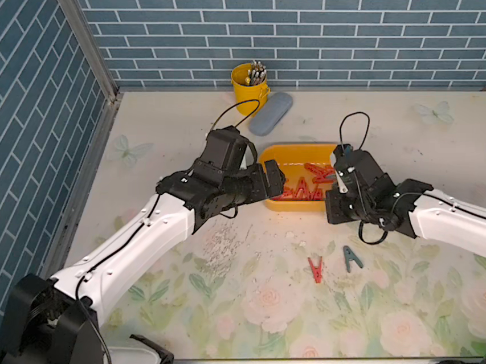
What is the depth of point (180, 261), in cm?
90.7
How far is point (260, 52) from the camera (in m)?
1.166
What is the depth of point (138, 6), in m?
1.053
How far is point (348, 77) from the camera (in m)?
1.241
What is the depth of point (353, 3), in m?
1.048
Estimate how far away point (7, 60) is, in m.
0.823
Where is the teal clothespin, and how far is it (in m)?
(346, 252), 0.909 m
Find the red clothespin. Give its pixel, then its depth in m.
(317, 271), 0.885 m
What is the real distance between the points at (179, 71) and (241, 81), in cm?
23.9
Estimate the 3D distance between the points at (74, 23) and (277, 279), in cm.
80.5
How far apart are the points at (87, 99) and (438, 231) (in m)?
0.981
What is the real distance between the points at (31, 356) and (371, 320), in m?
0.602
